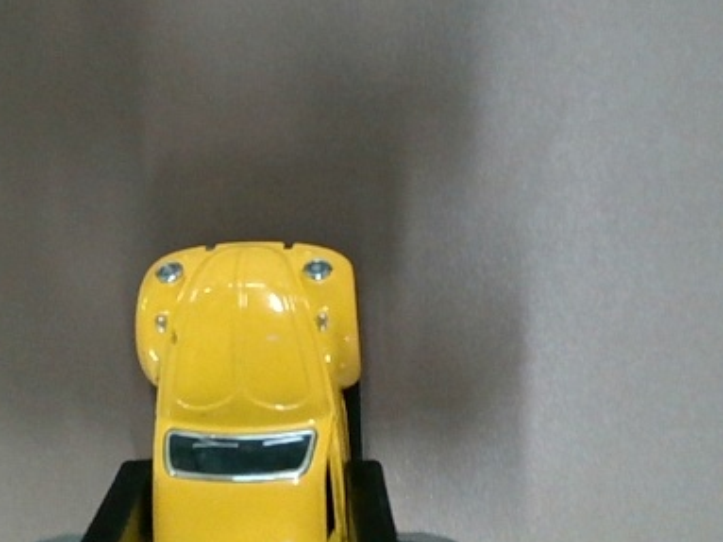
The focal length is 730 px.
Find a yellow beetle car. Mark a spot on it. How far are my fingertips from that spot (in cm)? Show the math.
Where the fingertips would meet: pixel (252, 495), depth ≈ 16.4 cm
Yellow beetle car: pixel (248, 325), depth ≈ 14.0 cm
Forward = object depth - fingertip depth = 14.0 - 16.4 = -2.4 cm
Right of the fingertips ≈ 0.1 cm
Down from the fingertips ≈ -4.1 cm
Total distance = √(forward² + right² + down²) = √((-2.4)² + 0.1² + (-4.1)²) = 4.8 cm
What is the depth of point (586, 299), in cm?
16.1
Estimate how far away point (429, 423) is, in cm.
16.7
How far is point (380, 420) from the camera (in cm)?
16.8
